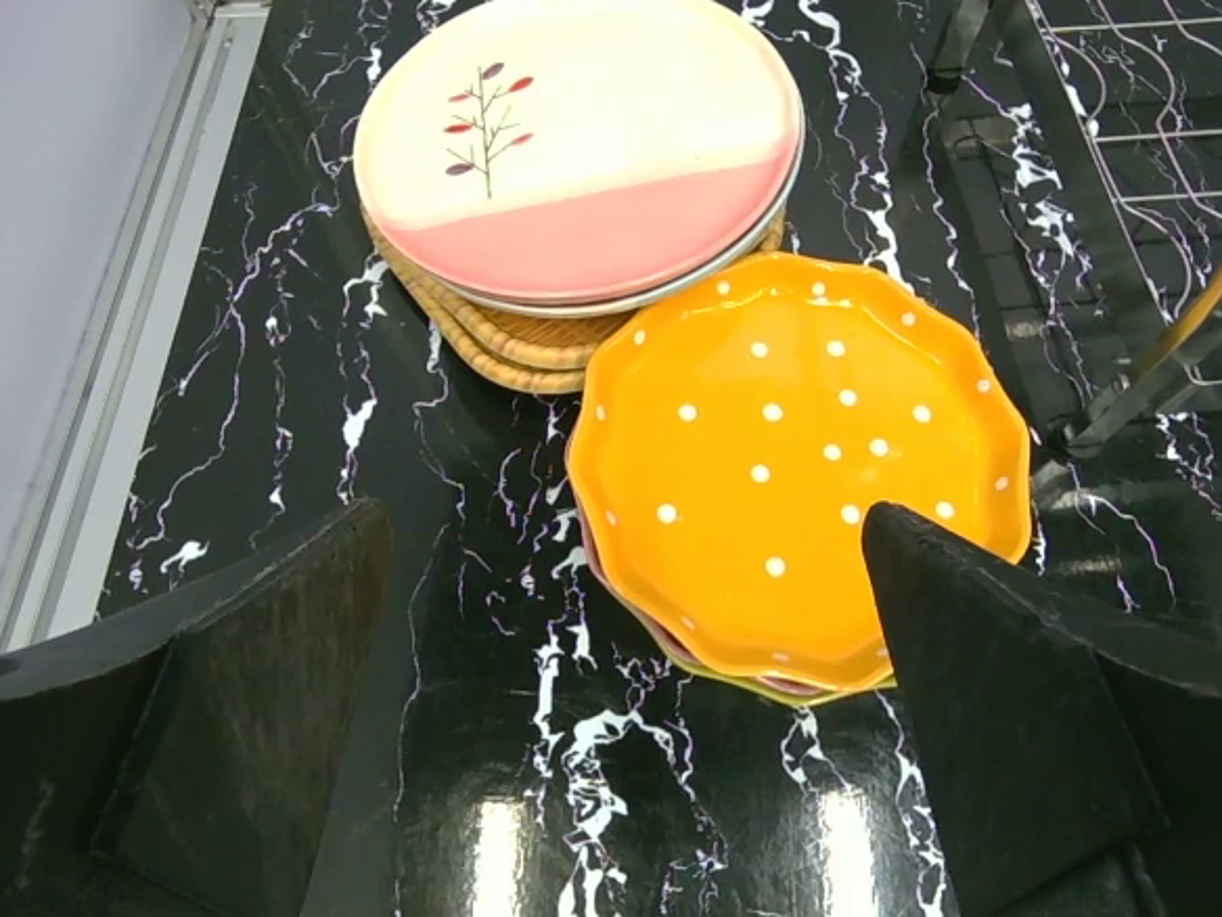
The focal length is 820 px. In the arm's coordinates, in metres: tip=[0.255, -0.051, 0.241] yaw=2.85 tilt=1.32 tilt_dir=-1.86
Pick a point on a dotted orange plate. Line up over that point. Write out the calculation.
Dotted orange plate: at (791, 394)
Where the gripper would land: (650, 702)
Offset right in the image ~ 0.064 m
Offset up in the image ~ 0.127 m
Image right, in the arm's axes = (cos(yaw), sin(yaw)) = (cos(2.85), sin(2.85)) = (-0.958, 0.287)
Image up, in the arm's axes = (-sin(yaw), cos(yaw)) = (-0.287, -0.958)
Move = offset right * image right + offset up * image up = 0.064 * (-0.958, 0.287) + 0.127 * (-0.287, -0.958) = (-0.098, -0.103) m
Goal = tip + move = (0.255, -0.051) + (-0.098, -0.103) = (0.157, -0.154) m
Length of the move = sqrt((-0.098)**2 + (-0.103)**2) = 0.142 m
Lined up already (within 0.02 m)? 0.142 >= 0.02, so no
